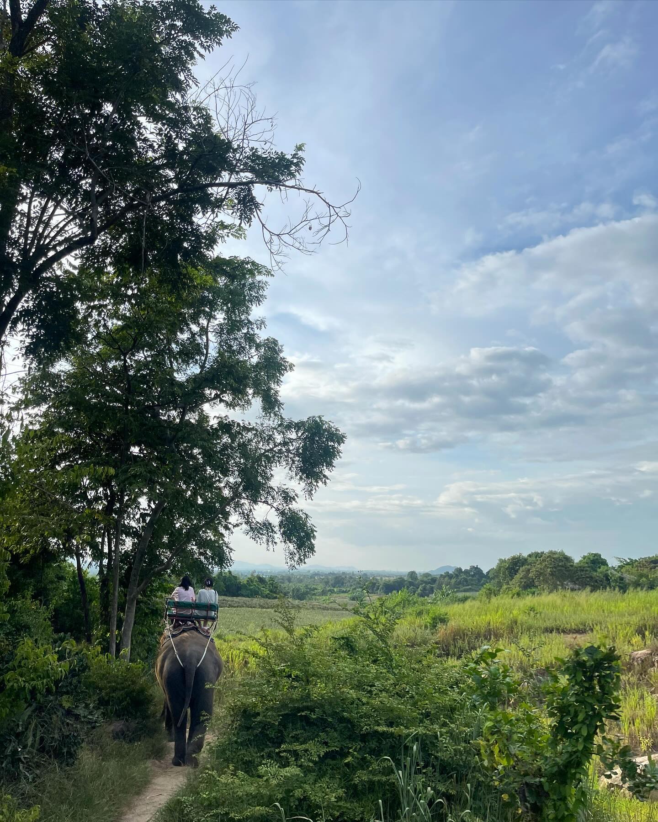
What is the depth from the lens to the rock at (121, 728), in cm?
892.2
